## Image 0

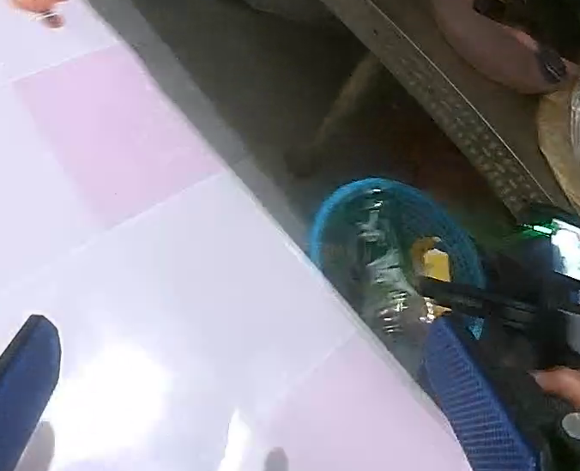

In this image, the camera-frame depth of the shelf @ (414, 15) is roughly 63.1 cm.
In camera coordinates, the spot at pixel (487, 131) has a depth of 57.8 cm.
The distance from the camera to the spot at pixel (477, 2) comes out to 46.9 cm.
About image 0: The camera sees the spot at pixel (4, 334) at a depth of 18.3 cm.
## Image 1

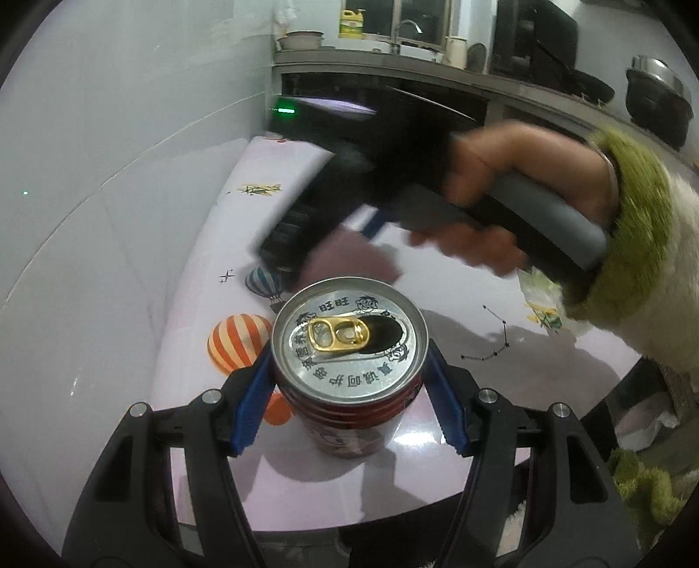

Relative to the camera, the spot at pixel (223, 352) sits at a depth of 17.6 cm.
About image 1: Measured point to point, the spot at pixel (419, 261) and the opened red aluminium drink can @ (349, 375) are 21.1 cm apart.
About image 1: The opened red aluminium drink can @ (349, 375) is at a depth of 8.1 cm.
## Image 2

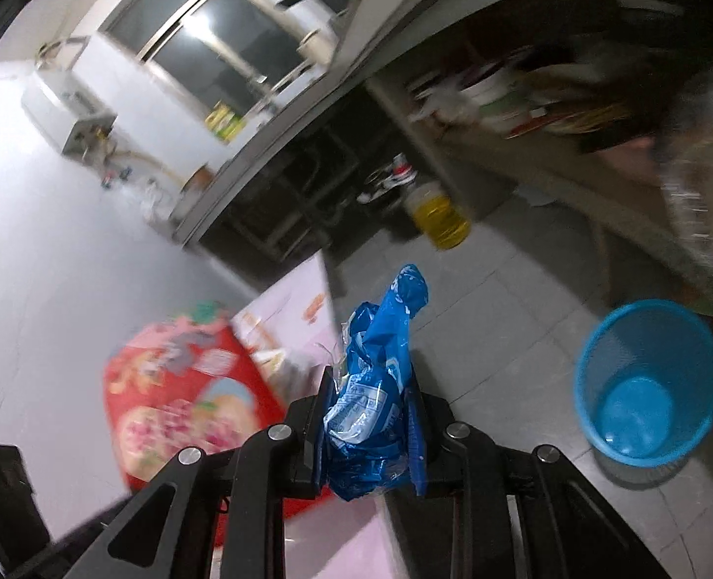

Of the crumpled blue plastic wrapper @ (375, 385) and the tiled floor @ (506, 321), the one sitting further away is the tiled floor.
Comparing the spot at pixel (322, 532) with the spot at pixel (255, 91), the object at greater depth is the spot at pixel (255, 91).
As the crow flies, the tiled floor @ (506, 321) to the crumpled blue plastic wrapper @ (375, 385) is 74.1 cm.
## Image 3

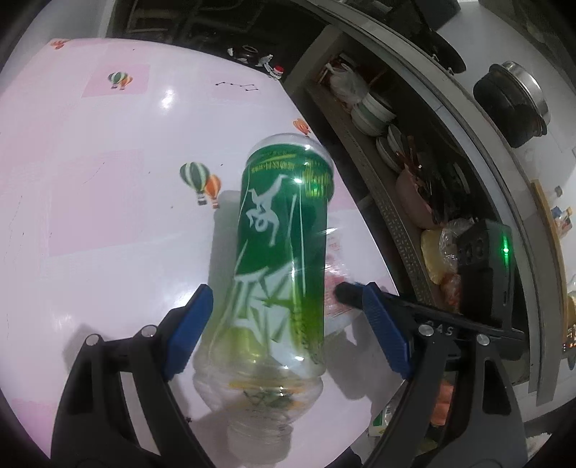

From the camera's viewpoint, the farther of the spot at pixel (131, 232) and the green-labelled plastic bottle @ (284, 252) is the spot at pixel (131, 232).
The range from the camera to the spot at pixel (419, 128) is 89.7 cm.
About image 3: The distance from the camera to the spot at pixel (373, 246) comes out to 28.7 cm.
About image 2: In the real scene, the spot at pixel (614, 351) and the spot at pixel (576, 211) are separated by 59.4 cm, point to point.
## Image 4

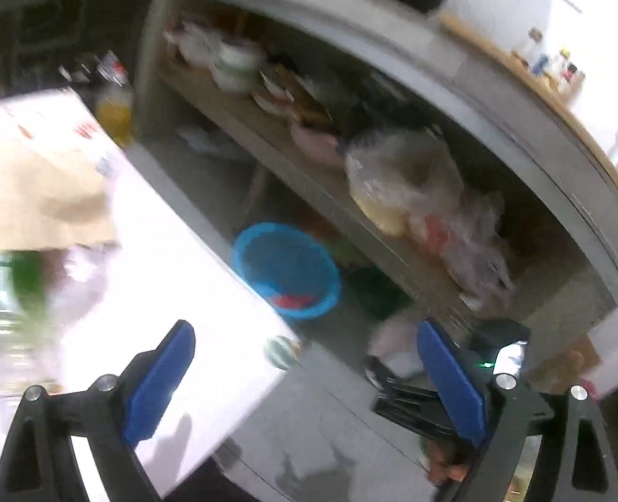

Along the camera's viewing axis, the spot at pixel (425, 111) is 78.0 cm out.
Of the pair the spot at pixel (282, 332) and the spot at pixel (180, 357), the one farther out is the spot at pixel (282, 332).
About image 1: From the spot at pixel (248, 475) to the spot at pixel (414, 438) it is 10.3 cm.
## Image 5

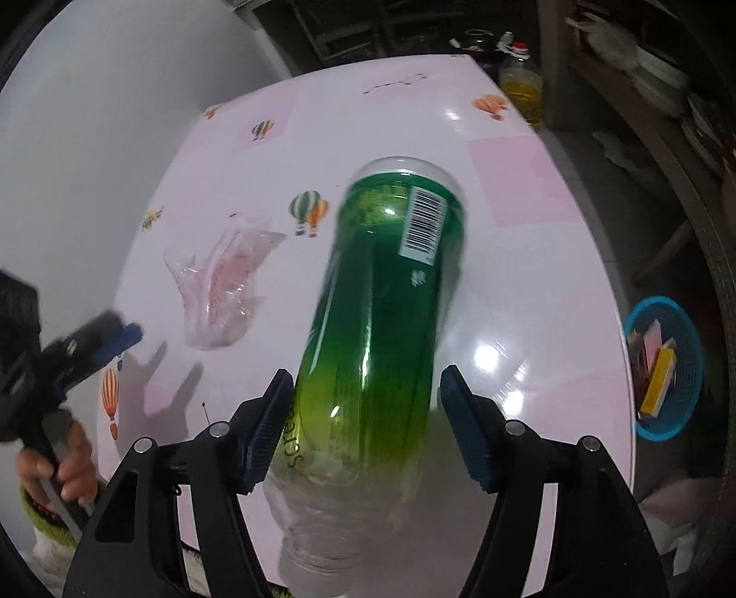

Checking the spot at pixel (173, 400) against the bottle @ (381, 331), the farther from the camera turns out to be the spot at pixel (173, 400).
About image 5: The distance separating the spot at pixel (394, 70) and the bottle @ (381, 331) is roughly 38.4 cm.
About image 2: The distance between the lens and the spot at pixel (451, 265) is 103.0 cm.
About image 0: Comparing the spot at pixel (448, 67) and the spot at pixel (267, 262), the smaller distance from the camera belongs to the spot at pixel (267, 262).
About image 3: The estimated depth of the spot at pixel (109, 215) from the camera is 12.8 cm.
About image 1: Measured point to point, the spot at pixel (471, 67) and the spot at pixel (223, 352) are 195.6 cm apart.
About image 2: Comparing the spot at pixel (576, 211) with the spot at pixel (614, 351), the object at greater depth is the spot at pixel (576, 211).
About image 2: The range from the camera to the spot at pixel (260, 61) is 133.7 cm.
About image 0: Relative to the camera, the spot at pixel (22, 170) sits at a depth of 21.8 cm.
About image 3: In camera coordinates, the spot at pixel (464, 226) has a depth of 49.2 cm.
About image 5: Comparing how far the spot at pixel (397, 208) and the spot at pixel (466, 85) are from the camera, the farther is the spot at pixel (466, 85).
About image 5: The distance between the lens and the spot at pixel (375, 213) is 11.4 cm.
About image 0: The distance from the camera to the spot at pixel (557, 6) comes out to 59.2 cm.
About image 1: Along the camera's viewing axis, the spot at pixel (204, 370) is 16.3 cm out.
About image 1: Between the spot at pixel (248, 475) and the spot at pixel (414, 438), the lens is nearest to the spot at pixel (248, 475).
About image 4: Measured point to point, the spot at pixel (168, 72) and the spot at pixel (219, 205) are 54.2 cm apart.
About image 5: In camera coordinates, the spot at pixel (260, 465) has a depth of 6.8 cm.
